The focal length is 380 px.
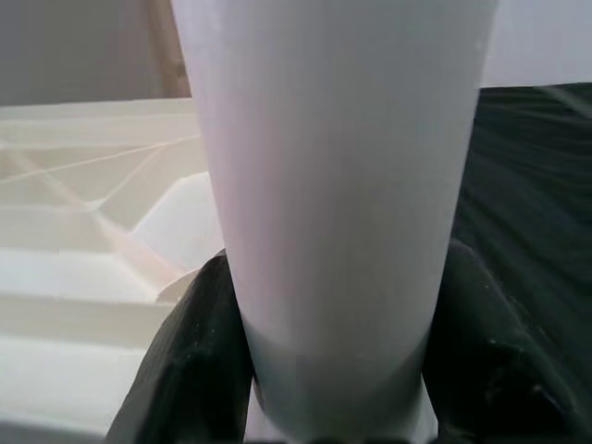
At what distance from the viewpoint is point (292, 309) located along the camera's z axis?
5.6 cm

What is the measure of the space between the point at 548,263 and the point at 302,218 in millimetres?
165

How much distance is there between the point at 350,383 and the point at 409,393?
1.3cm

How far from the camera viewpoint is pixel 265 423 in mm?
75

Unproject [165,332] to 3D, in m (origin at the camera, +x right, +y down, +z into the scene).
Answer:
(-0.022, 0.019, 0.062)

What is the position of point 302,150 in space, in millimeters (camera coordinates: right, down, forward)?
(1, -9, 48)

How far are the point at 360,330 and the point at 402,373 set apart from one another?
0.54 inches

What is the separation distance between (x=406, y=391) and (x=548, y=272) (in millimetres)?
136

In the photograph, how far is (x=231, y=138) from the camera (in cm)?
5.1

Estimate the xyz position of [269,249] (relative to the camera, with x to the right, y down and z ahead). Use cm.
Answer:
(-0.4, 0.4, 5.3)

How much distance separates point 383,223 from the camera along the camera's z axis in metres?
0.05

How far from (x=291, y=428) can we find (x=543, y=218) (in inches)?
7.38

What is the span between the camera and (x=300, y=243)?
5.2 cm

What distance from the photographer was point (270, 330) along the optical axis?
0.06 m

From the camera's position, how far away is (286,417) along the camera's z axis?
70 millimetres

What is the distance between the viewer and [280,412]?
0.228 ft

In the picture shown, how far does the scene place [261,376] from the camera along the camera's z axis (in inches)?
2.69

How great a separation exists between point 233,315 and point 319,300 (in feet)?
0.06
